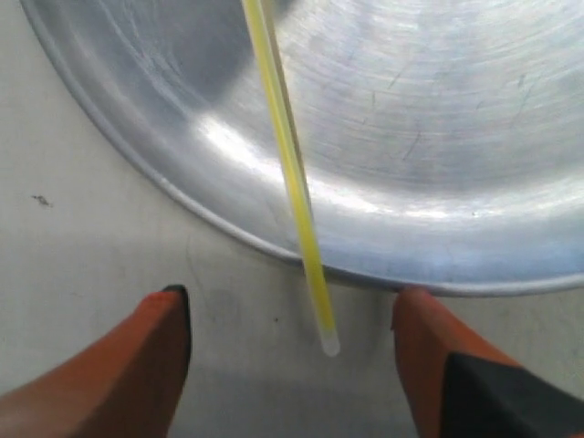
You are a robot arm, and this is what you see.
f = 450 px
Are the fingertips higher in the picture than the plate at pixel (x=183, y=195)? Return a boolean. False.
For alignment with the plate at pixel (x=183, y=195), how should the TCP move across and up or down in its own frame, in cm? Aligning the claw with the plate at pixel (x=183, y=195) in the gripper frame takes 3.4 cm to the left and 2.5 cm up.
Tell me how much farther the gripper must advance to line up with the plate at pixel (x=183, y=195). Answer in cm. Roughly 2.7 cm.
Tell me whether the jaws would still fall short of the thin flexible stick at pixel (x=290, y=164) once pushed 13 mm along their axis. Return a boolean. true
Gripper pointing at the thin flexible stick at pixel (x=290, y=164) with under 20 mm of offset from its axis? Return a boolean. false
